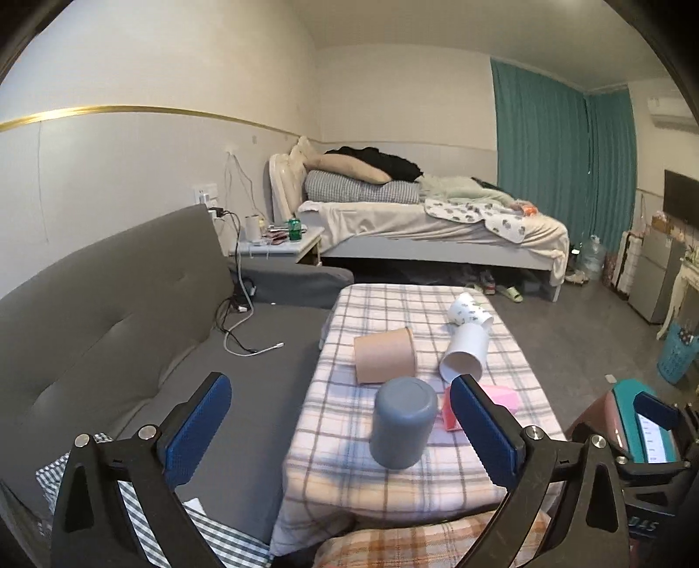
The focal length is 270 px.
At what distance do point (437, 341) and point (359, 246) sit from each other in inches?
51.29

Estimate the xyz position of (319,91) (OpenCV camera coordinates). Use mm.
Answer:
(-242, -2453, 2491)

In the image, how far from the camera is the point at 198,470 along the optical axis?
0.433 m

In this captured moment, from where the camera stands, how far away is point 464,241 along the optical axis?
157.3 cm

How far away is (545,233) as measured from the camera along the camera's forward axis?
4.614ft

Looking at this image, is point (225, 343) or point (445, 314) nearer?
point (445, 314)

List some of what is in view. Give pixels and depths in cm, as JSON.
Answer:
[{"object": "grey cup", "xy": [403, 423], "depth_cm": 23.7}, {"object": "tan cup", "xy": [385, 361], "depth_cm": 37.5}, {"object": "patterned white cup", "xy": [470, 308], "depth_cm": 50.0}, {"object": "plaid-covered table", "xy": [393, 485], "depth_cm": 25.2}, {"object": "grey sofa", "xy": [131, 332], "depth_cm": 58.1}]

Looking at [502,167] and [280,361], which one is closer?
[280,361]

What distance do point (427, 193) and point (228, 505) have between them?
2.283 metres

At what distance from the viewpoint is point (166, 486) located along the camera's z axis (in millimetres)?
43

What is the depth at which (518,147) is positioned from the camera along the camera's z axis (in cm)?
235.0

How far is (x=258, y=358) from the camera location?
785mm

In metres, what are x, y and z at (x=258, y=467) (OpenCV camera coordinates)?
(-0.170, 0.353, 0.464)

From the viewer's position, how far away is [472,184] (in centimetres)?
202.2

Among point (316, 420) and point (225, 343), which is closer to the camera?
point (316, 420)

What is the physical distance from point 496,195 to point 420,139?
4.330 ft

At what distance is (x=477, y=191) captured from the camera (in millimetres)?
1863

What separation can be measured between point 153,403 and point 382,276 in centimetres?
172.5
